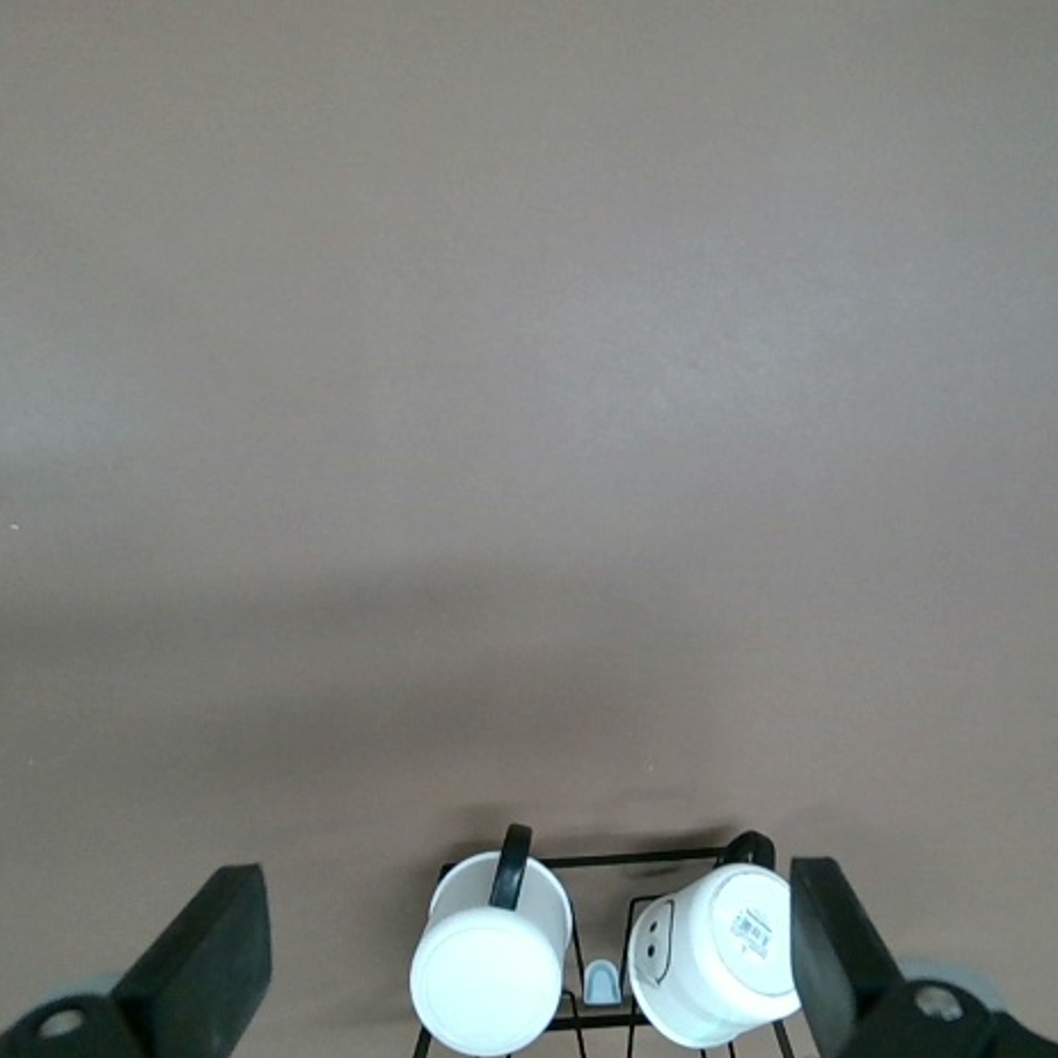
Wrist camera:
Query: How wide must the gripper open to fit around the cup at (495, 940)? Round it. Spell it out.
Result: Eight centimetres
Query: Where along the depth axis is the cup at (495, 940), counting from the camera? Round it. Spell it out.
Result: Fifty-one centimetres
